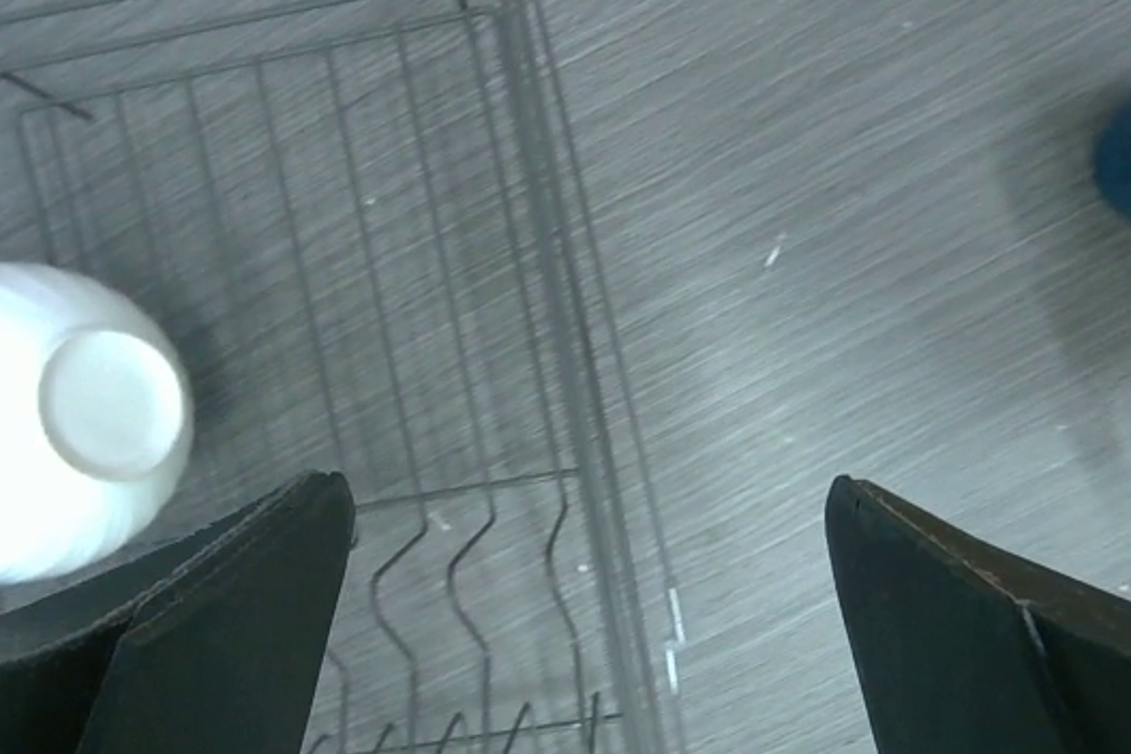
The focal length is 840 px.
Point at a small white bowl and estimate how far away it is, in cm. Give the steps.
Position in the image: (54, 393)
Endpoints: (55, 270), (55, 575)
Span in pixels = 575 - 270 = 305 px
Physical span ≈ 10.6 cm
Depth = focal length * physical span / span in pixels = 840 * 10.6 / 305 = 29.2 cm
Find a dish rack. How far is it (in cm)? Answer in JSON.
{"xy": [300, 146], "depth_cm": 36.6}
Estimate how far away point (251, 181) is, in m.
0.368
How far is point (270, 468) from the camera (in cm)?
37.8
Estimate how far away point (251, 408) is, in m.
0.376
